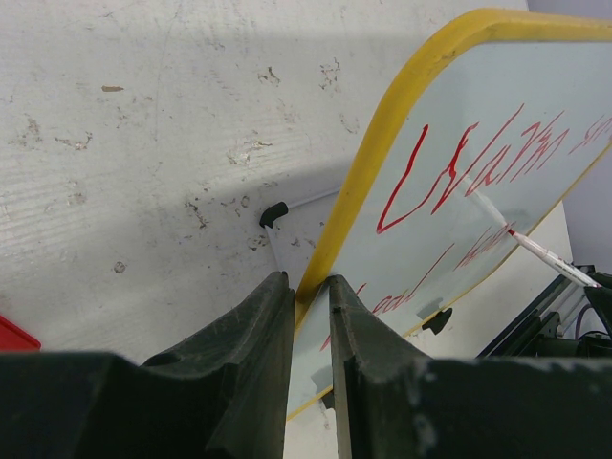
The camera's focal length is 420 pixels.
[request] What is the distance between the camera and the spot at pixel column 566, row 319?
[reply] 0.668 m
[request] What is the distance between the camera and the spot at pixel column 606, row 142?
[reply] 0.321 m
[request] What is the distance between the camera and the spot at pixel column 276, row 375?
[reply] 0.103 m
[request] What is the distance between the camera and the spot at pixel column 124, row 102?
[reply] 0.258 m
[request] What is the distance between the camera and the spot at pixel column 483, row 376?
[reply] 0.032 m
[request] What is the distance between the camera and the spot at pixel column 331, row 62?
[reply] 0.373 m
